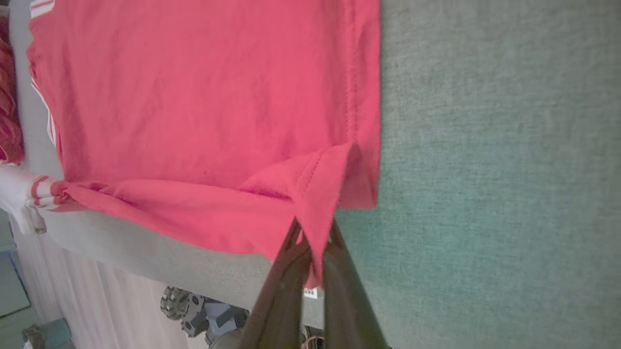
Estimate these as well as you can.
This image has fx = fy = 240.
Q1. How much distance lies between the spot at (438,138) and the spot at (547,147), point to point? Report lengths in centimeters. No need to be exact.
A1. Looks like 4cm.

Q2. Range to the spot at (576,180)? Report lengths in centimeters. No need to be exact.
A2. The camera is 10cm from the spot at (576,180).

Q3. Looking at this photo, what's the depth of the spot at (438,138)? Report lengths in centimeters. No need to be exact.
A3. Depth: 12cm.

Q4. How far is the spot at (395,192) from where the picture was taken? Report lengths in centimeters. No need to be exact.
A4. The spot at (395,192) sits about 13cm away.

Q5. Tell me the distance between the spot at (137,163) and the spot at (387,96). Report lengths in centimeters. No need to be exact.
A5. Estimated: 22cm.

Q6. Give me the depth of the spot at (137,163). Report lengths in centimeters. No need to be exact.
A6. Roughly 22cm from the viewpoint.

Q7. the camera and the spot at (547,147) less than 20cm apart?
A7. Yes.

